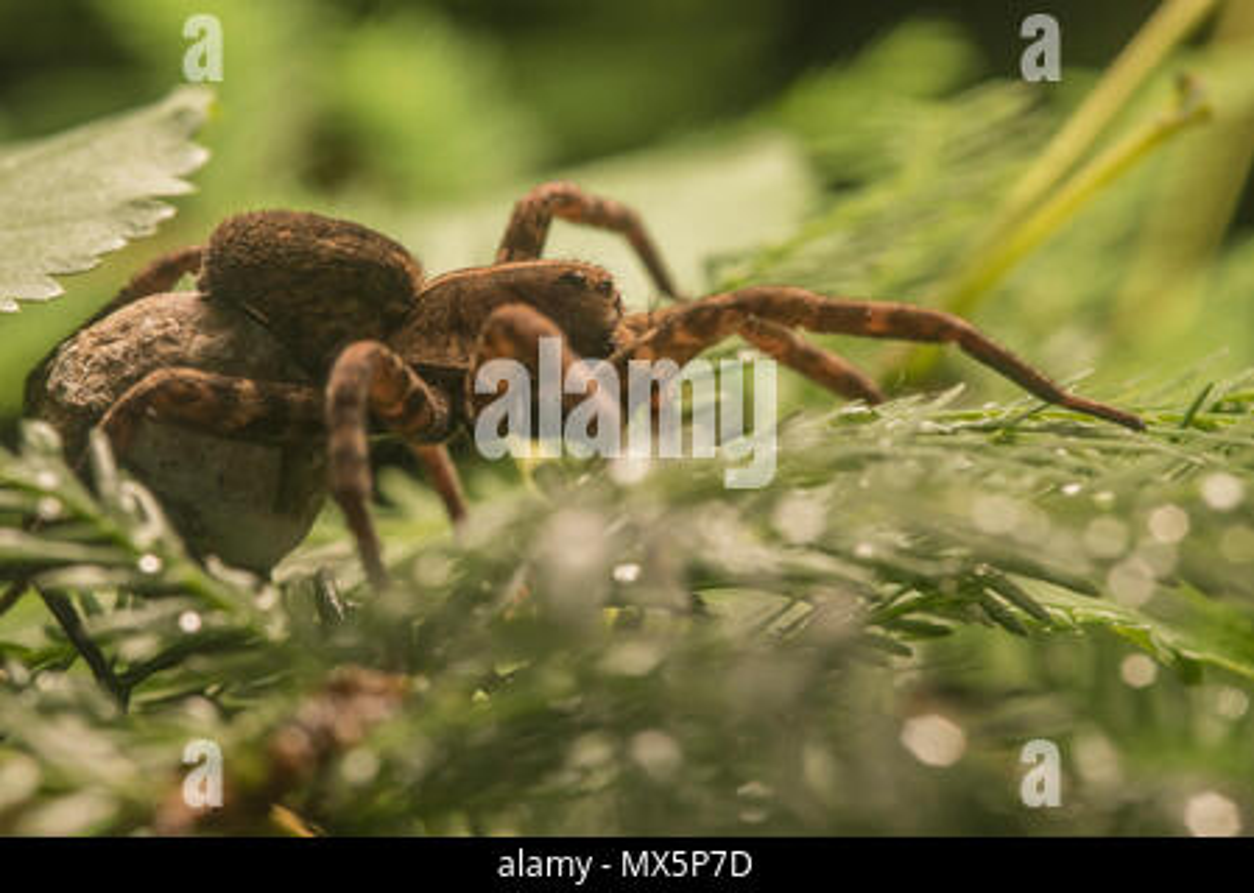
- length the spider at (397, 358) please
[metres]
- I'd say 0.035 metres.
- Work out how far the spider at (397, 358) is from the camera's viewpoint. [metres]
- Depth: 0.056 metres.
